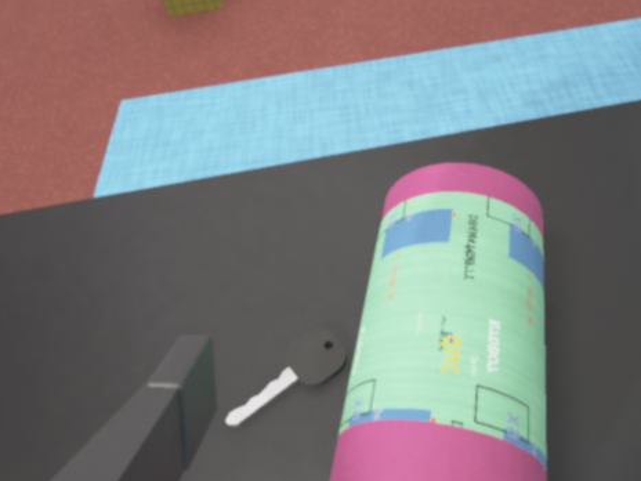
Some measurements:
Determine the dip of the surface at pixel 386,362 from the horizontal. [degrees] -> 31 degrees
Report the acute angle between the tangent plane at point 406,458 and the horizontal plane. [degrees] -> 11 degrees
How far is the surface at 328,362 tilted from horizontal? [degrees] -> 0 degrees
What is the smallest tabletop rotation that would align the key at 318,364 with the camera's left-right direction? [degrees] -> 35 degrees
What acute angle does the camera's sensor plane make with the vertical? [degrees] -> 52 degrees
